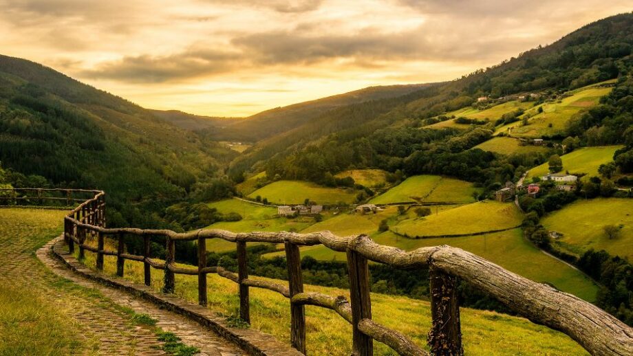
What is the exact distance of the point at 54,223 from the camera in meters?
27.1

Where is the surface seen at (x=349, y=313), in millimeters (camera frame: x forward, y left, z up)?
(6004, -430, -1742)

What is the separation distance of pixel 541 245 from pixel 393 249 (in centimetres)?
8267

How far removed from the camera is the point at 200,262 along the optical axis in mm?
10258

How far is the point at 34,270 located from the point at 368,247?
47.6ft

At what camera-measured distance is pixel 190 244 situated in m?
63.5

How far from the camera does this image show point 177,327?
912cm

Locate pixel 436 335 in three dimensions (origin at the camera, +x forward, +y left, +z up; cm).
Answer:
(411, -106, -139)

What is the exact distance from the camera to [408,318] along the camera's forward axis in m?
18.4

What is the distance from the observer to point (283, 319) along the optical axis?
35.5ft

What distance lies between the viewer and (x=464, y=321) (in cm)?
2336

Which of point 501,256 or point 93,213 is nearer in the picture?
point 93,213

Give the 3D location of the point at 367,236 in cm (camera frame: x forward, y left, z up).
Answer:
(570, -62, -72)

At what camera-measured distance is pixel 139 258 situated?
42.5ft

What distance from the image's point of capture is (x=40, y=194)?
33.9 metres

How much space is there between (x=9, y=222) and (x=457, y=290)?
28528 mm

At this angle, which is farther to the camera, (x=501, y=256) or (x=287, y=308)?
(x=501, y=256)

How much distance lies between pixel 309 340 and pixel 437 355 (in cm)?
588

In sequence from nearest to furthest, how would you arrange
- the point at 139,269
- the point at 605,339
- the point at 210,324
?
the point at 605,339
the point at 210,324
the point at 139,269

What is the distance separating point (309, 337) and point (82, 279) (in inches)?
346

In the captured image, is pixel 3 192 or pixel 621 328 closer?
pixel 621 328

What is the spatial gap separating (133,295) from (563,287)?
226 ft

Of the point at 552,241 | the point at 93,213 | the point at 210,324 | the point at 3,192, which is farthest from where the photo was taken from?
the point at 552,241
